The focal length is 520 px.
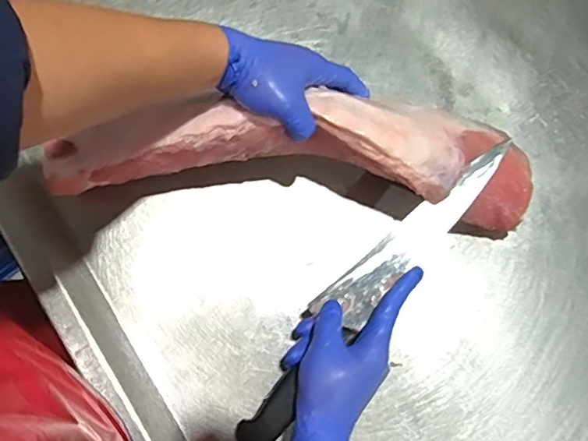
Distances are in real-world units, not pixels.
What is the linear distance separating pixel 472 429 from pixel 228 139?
36.2cm

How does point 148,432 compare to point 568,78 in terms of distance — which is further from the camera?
point 568,78

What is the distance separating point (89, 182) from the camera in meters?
0.487

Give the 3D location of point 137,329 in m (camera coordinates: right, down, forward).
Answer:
(-0.155, 0.108, 0.516)

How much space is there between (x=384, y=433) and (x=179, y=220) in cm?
29.7

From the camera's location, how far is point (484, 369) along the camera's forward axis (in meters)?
0.515

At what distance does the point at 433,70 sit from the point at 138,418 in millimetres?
469

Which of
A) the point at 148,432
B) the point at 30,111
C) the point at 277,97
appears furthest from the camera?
the point at 148,432

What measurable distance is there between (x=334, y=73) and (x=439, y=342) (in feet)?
0.929

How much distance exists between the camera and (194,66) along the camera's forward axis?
1.276 feet

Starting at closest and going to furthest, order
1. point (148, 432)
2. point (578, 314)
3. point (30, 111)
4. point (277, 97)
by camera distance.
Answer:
point (30, 111) → point (277, 97) → point (148, 432) → point (578, 314)

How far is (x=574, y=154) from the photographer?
0.556 m

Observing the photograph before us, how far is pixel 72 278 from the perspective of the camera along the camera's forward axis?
0.508 meters

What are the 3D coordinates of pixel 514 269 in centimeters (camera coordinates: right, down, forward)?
(22.8, 5.1, 53.7)

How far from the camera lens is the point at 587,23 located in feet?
1.938

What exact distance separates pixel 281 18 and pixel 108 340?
0.390 m

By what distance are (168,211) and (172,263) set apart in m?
0.055

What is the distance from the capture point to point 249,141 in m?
0.463

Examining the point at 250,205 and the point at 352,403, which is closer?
the point at 352,403

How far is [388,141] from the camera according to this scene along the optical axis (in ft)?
1.483

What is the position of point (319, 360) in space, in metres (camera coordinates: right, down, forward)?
(0.021, 0.114, 0.424)

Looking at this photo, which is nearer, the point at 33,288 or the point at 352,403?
the point at 352,403

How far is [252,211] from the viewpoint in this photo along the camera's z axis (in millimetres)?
549
